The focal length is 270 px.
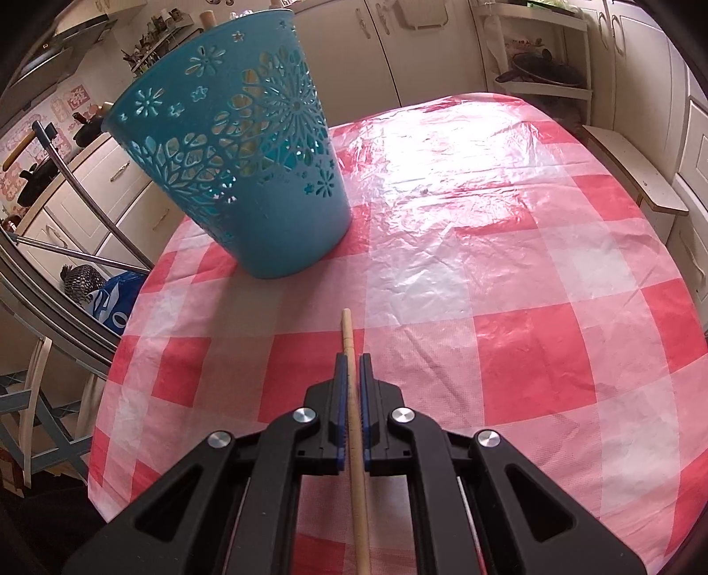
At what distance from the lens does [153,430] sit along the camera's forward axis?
5.60 inches

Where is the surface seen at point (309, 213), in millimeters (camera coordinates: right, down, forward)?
(-27, -50, 159)

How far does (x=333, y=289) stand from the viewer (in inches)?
6.58

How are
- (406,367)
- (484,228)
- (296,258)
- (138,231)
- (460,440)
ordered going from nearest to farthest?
(460,440) < (406,367) < (484,228) < (296,258) < (138,231)

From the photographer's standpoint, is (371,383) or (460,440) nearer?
(460,440)

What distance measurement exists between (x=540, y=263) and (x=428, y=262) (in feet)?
0.223

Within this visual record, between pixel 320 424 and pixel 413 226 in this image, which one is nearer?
pixel 320 424

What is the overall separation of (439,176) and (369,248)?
0.297 ft

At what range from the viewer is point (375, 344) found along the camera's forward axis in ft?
0.449

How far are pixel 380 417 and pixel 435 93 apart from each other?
1157mm

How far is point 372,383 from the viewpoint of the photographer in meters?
0.094

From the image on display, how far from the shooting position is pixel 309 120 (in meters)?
0.126

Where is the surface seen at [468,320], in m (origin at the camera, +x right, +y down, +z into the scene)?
(0.057, 0.012, 0.126)

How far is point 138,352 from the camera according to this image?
0.639ft

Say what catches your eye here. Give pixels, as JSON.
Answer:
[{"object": "blue plastic bag", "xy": [115, 300]}]

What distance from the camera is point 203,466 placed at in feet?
0.166

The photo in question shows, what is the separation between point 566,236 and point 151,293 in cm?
37.9

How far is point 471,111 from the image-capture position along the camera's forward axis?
24.8cm
